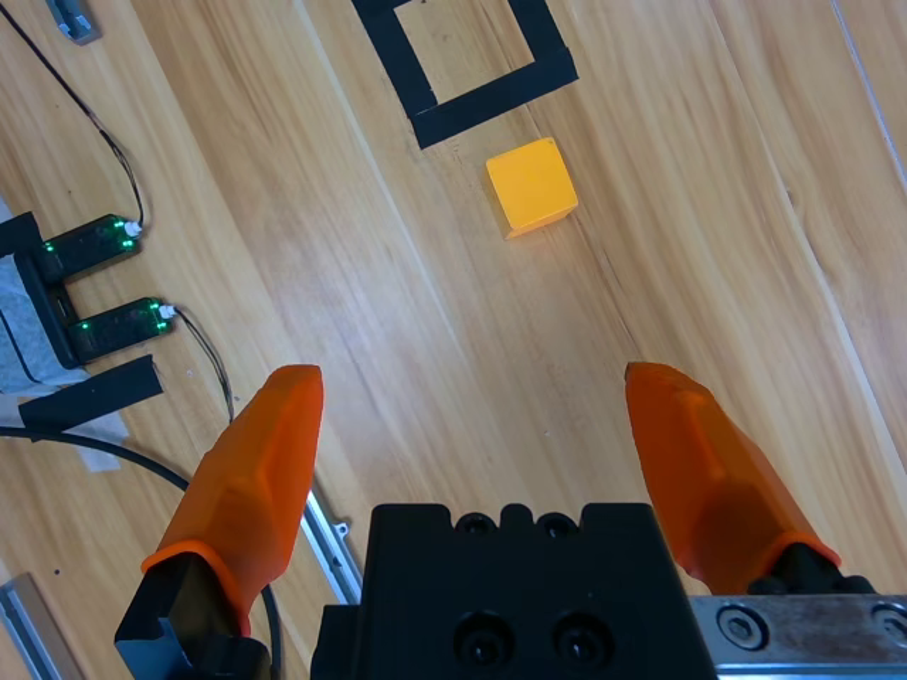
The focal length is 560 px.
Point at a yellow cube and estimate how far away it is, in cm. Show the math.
Pixel: (530, 177)
Edge pixels: (516, 148), (544, 224)
Apparent size = sqrt((544 - 516)**2 + (224 - 148)**2) = 81 px
Actual size ~ 4.2 cm
Depth = focal length * actual size / apparent size = 560 * 4.2 / 81 = 29.0 cm
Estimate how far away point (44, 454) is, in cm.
33.8
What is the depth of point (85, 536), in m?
0.341
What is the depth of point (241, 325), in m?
0.334
